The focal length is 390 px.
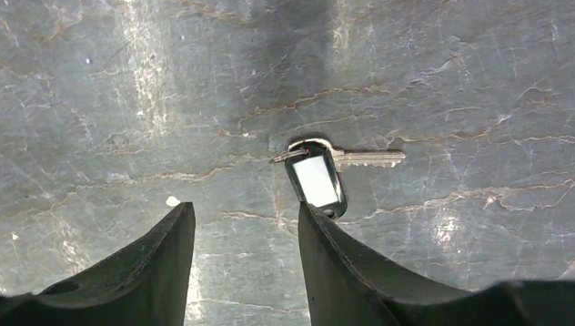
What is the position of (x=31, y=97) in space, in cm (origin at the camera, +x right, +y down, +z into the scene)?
(-11.4, -2.9, 16.4)

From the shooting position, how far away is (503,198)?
20.2cm

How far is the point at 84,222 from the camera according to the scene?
0.203 m

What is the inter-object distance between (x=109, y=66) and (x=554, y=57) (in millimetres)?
180

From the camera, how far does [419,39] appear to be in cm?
15.8

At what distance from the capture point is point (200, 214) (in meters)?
0.202

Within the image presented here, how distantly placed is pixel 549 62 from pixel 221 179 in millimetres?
147

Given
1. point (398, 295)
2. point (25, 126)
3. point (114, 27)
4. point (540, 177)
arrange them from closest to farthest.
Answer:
point (398, 295) → point (114, 27) → point (25, 126) → point (540, 177)

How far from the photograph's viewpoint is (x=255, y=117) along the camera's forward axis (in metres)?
0.173

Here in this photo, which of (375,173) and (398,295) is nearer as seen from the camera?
(398,295)

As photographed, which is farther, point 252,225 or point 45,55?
point 252,225

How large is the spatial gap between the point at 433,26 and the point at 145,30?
0.112m

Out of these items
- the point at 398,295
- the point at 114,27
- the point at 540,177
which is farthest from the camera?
the point at 540,177

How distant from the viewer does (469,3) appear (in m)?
0.152

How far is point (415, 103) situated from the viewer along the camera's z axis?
0.566ft

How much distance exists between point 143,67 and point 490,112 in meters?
0.149

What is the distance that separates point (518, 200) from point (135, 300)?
0.193 metres

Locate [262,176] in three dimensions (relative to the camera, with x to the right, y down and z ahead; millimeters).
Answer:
(-13, 6, 190)

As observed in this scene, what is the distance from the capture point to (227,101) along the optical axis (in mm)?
169

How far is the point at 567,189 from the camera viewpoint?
0.655ft

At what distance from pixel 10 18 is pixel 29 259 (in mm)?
142

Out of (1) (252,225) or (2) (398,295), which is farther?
(1) (252,225)

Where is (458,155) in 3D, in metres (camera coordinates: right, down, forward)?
(0.078, -0.003, 0.187)
